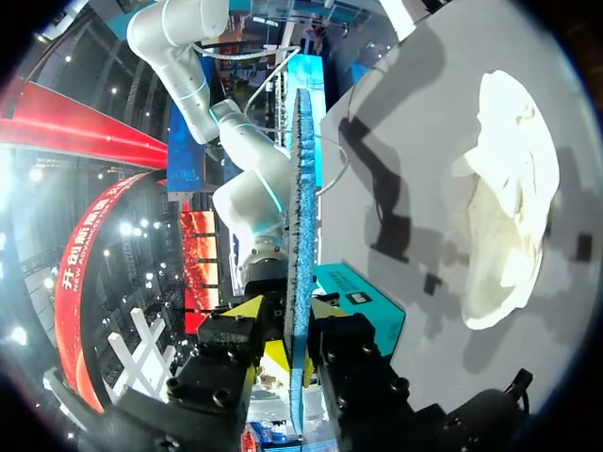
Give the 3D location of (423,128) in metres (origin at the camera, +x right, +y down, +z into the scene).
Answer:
(0.241, -0.183, 0.286)

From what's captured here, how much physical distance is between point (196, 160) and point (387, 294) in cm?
237.5

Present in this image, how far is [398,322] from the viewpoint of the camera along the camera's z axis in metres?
0.357

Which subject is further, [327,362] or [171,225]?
[171,225]

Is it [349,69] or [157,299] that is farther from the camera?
[157,299]

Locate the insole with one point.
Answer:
(300, 236)

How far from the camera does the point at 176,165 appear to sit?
2.050 meters

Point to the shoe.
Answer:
[504,217]

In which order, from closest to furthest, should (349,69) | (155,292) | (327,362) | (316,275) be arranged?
(327,362)
(316,275)
(349,69)
(155,292)

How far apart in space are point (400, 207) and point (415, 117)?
0.198 m

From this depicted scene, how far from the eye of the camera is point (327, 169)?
2.765 ft

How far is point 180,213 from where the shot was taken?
4975 millimetres

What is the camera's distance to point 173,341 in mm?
4585

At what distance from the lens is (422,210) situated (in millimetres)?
323

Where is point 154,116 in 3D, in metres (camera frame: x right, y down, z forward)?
(-3.641, -2.817, 3.588)

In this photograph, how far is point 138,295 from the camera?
11.779 feet

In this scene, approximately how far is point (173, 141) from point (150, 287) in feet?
13.636

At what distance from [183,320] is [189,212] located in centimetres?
362.8

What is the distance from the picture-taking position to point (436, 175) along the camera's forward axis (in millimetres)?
277
